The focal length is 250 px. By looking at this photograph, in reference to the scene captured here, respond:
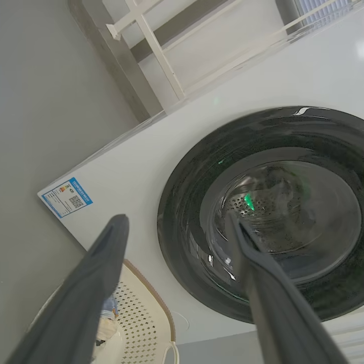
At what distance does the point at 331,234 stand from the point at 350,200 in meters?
0.08

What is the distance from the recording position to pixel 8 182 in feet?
1.62

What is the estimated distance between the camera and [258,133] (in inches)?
14.53

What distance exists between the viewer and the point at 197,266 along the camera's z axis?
0.51 m

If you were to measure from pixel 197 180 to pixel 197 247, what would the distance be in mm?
151

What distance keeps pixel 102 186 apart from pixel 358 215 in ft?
1.54

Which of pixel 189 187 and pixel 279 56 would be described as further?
pixel 189 187

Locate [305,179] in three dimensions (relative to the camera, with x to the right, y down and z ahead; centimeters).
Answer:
(22.0, -0.5, 44.5)

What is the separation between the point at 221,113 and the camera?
1.246ft

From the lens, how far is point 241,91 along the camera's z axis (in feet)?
1.18

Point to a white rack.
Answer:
(148,33)

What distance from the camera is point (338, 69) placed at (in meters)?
0.33

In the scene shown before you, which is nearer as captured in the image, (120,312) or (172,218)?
(172,218)

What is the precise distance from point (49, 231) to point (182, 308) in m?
0.37

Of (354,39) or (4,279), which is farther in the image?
(4,279)

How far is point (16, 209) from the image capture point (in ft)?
1.60

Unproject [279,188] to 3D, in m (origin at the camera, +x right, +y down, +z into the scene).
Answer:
(0.185, 0.013, 0.476)

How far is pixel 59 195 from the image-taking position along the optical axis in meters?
0.51
